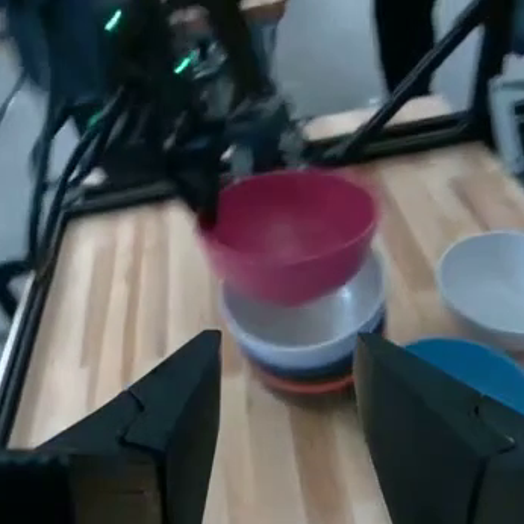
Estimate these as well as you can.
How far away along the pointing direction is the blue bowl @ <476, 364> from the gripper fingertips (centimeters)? Looks like 32.4 centimeters.
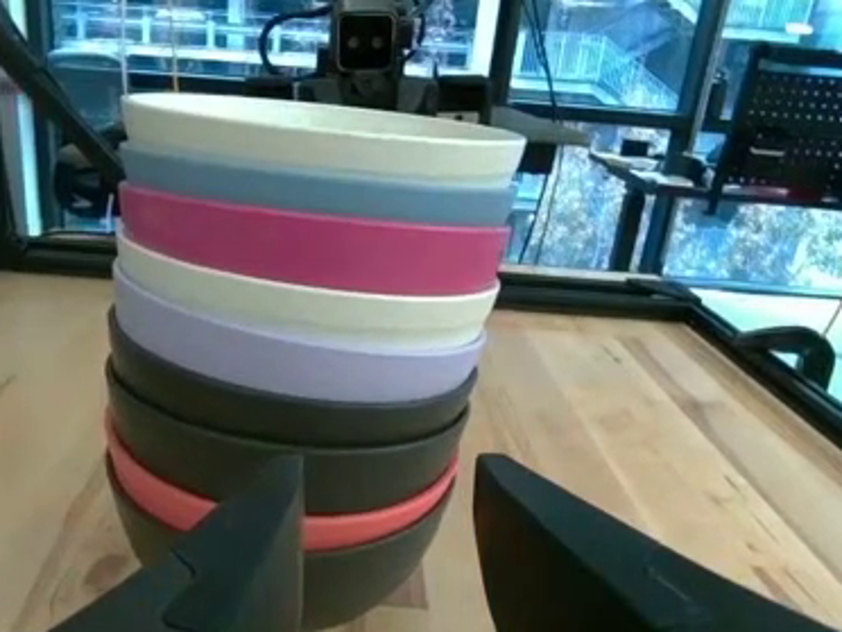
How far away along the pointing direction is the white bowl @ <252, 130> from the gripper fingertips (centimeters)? Looks like 11.9 centimeters.
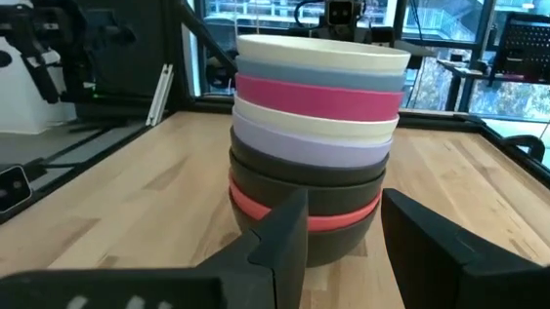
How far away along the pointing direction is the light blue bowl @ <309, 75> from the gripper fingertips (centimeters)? Looks like 11.9 centimeters.
